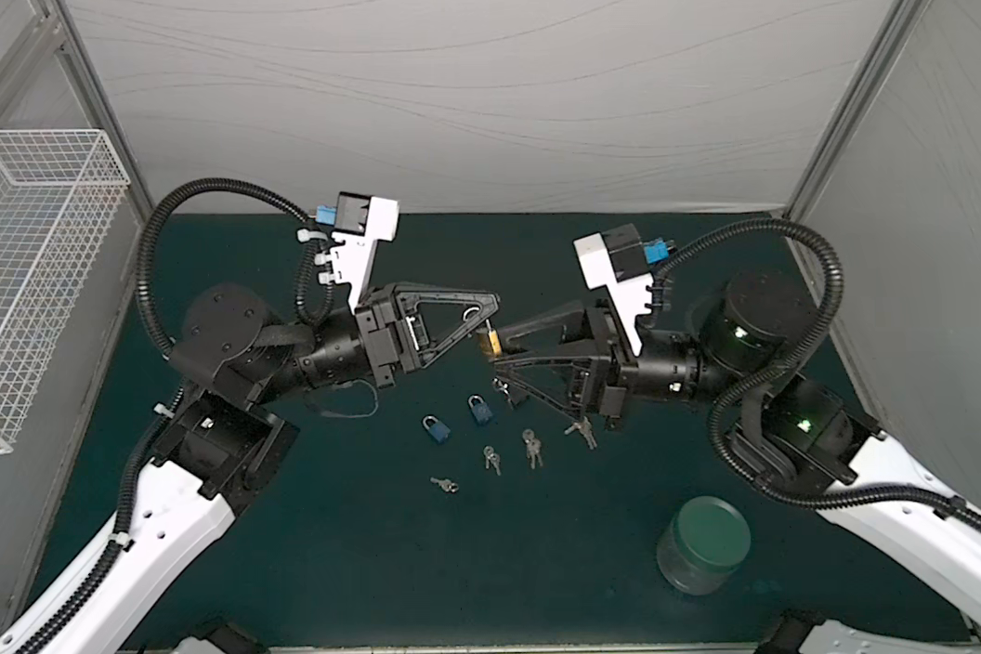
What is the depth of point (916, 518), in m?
0.45
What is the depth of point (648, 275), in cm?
49.4
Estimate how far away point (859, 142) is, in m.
1.11
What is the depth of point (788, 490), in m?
0.49
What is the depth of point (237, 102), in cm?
105.3
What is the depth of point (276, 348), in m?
0.47
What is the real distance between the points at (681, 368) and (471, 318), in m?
0.17
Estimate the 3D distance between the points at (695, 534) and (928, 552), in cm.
34.3
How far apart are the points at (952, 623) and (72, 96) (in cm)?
137.6
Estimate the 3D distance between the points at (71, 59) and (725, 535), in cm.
107.5
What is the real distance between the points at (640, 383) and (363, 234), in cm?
24.0
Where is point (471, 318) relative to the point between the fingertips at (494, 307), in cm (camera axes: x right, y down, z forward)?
-1.8, 0.8, -0.2
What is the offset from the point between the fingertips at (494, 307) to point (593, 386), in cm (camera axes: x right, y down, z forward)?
7.1, 5.7, -3.3
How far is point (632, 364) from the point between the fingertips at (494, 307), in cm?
11.3
